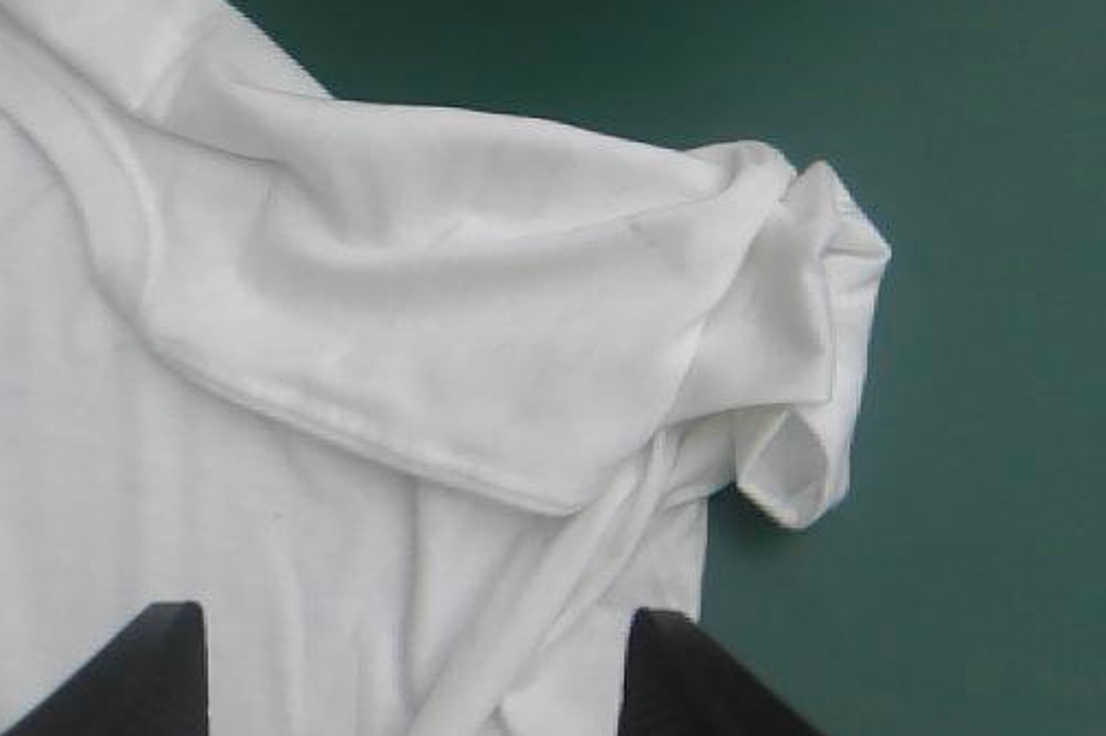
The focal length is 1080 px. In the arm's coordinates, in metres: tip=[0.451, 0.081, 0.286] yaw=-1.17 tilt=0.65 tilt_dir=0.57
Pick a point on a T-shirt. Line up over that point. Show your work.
T-shirt: pixel (101, 318)
Where the gripper would land: (486, 698)
Gap right in the image: about -0.132 m
Gap up in the image: about 0.122 m
Image right, in the arm's axes = (cos(yaw), sin(yaw)) = (cos(-1.17), sin(-1.17)) = (0.390, -0.921)
Image up, in the arm's axes = (-sin(yaw), cos(yaw)) = (0.921, 0.390)
Move = gap right * image right + gap up * image up = -0.132 * (0.390, -0.921) + 0.122 * (0.921, 0.390) = (0.061, 0.169) m
New position = tip + move = (0.451, 0.081) + (0.061, 0.169) = (0.512, 0.250) m
Distance to move = sqrt(0.061^2 + 0.169^2) = 0.180 m
Lined up before moving (within 0.02 m)? 0.180 >= 0.02, so no
